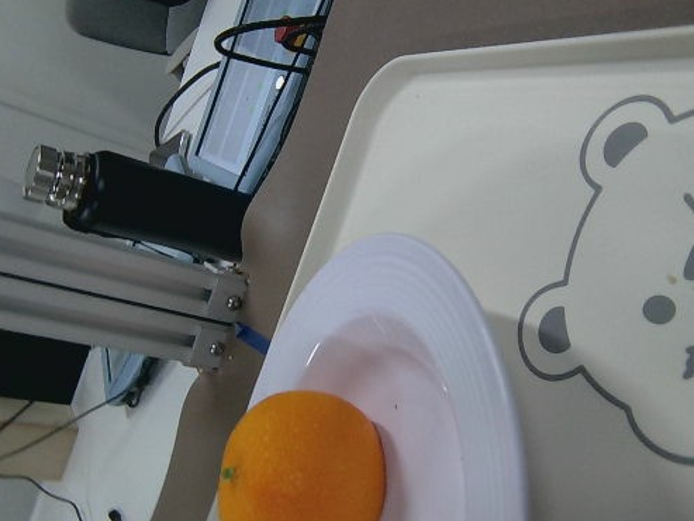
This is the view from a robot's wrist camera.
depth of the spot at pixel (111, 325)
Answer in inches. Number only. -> 16.1
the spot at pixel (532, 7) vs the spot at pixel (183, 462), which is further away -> spot at pixel (183, 462)
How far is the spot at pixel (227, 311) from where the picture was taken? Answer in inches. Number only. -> 16.9
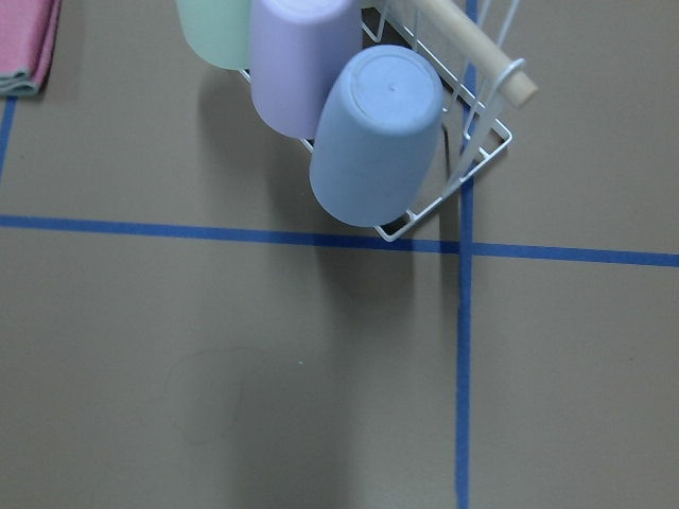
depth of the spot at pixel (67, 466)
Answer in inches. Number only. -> 14.7
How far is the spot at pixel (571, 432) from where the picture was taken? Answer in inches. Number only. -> 14.3
